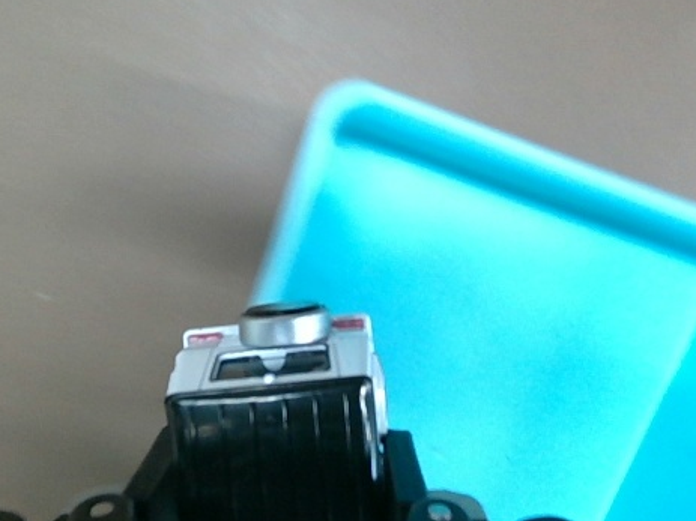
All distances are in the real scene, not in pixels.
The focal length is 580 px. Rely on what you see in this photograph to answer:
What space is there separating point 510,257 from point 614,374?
0.09 metres

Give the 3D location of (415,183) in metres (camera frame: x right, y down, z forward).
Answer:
(0.034, -0.039, 0.296)

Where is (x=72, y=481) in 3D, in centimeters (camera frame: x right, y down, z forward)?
(-15.2, 12.2, 31.6)

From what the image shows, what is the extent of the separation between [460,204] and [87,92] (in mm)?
192

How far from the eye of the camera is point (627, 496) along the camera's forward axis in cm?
33.5

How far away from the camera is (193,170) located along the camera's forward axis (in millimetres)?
286

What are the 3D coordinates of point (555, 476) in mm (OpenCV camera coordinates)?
(118, 124, 337)

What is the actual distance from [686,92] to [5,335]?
0.37 meters

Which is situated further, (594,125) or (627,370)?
(627,370)

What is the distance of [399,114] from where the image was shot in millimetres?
207

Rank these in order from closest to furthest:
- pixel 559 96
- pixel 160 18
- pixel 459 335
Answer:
pixel 160 18 → pixel 559 96 → pixel 459 335

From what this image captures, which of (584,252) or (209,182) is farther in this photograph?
(584,252)

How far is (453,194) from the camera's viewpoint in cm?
29.8

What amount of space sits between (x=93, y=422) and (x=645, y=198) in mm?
286

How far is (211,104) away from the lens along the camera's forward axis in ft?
0.92

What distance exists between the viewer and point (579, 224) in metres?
0.31

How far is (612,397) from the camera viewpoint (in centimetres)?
33.0

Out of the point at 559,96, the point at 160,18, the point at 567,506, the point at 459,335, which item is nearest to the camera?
the point at 160,18

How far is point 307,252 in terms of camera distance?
11.79 inches

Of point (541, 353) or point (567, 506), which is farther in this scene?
point (567, 506)

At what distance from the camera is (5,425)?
30.7 cm

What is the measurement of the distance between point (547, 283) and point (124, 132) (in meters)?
0.23

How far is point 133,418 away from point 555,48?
0.953 ft
